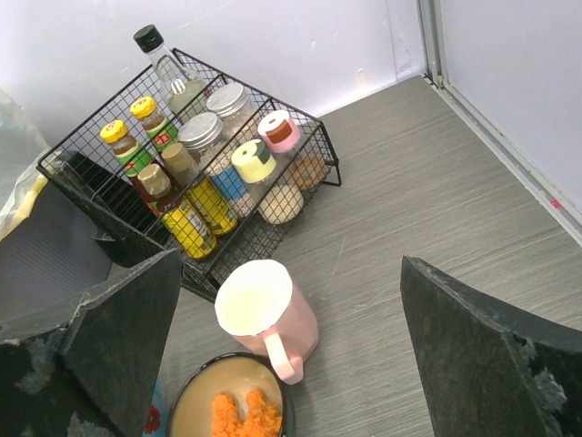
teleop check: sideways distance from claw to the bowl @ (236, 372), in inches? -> left 2.4 in
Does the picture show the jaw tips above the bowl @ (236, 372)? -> yes
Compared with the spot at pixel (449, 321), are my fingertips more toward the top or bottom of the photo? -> top
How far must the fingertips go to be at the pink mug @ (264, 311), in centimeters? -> 22.8 cm
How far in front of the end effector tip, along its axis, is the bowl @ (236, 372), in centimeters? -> 5.5 cm
